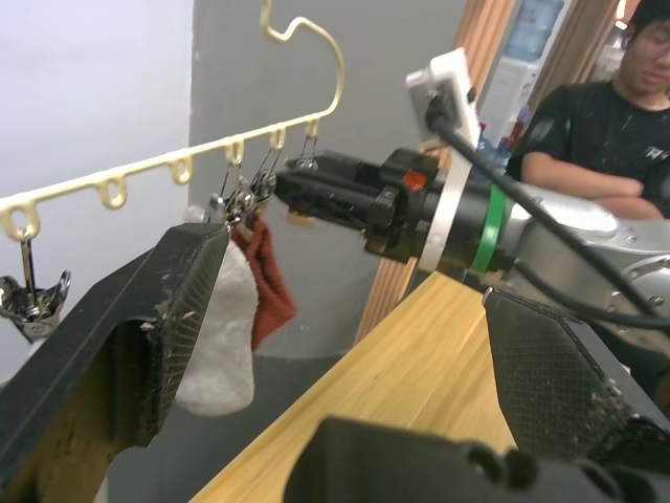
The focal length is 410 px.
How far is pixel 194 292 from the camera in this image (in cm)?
7.3

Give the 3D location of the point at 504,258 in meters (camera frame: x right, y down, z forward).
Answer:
(0.091, 0.004, 0.224)

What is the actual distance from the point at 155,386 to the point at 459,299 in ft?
1.676

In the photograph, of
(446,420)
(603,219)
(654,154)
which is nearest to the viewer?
(603,219)

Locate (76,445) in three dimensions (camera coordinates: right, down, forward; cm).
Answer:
(-3.8, 2.9, 6.0)

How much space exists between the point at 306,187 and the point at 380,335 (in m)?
0.299

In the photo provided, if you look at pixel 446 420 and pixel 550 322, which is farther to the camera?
pixel 446 420

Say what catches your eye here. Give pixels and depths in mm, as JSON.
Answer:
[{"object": "dark shirt", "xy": [602, 137], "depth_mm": 925}]

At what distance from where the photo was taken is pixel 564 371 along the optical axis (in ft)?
0.244

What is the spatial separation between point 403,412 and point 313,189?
257 millimetres

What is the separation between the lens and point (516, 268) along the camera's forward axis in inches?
8.74

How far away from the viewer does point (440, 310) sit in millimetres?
522

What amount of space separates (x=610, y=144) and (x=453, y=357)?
77.1 cm

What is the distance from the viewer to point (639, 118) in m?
0.908

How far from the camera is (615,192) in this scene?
895 millimetres

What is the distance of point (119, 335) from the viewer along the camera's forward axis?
0.061m

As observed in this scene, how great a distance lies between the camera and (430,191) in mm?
227

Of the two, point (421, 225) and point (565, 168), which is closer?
point (421, 225)
